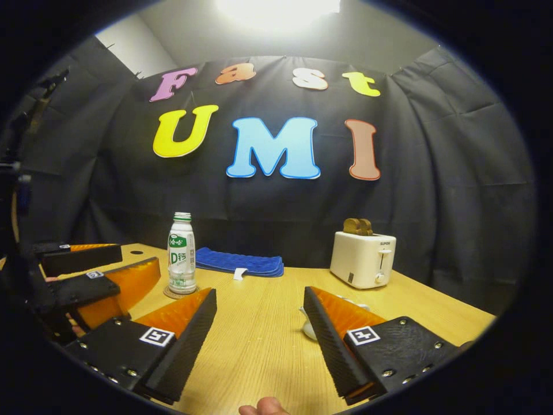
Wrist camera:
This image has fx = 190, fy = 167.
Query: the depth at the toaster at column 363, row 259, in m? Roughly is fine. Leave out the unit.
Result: 0.42
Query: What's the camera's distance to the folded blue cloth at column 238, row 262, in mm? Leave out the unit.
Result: 587
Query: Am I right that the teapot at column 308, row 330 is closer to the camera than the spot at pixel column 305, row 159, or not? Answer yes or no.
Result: yes
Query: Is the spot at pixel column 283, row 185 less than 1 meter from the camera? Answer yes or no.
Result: yes
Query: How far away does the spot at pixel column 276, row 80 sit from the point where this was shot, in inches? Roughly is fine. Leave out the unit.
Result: 29
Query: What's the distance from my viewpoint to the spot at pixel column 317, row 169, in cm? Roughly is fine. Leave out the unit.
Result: 68
